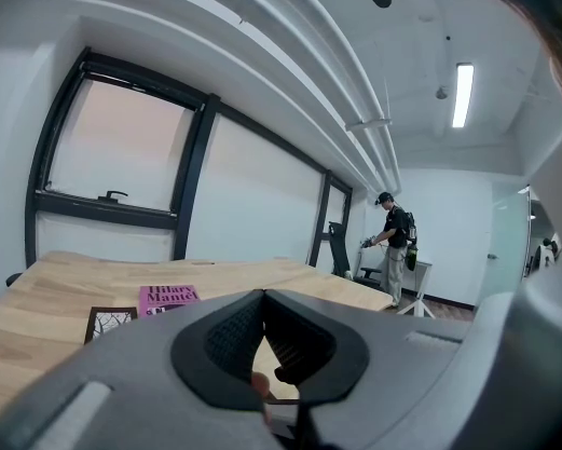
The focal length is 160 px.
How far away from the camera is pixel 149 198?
0.795 m

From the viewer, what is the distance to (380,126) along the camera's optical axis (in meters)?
1.239

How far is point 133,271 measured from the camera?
0.451 meters

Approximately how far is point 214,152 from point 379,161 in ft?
6.792

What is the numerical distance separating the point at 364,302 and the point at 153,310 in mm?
767

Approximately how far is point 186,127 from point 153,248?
82.2 cm

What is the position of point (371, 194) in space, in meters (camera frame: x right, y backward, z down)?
(1.872, -3.133, -0.593)

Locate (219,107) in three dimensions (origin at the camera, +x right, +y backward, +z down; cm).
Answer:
(-42.9, -94.7, -84.8)

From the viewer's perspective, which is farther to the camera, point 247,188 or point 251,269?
point 247,188

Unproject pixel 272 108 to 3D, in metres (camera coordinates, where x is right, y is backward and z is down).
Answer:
(-0.047, -1.011, -0.843)

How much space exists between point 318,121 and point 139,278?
5.578ft

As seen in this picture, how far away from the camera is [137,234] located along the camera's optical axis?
760mm

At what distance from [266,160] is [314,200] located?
910 millimetres

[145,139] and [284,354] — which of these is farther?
[145,139]

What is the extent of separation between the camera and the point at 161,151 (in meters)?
0.784

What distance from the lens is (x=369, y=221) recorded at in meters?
3.138

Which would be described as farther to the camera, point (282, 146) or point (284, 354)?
point (282, 146)

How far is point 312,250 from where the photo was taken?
2.171 meters

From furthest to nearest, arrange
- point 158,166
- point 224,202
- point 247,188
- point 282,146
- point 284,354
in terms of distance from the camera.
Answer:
point 282,146, point 247,188, point 224,202, point 158,166, point 284,354

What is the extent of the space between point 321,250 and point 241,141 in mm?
1821

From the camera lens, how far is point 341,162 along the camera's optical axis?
5.988ft

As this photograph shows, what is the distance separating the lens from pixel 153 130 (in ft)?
2.342

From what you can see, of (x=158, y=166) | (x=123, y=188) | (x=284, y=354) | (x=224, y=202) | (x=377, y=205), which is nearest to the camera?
(x=284, y=354)
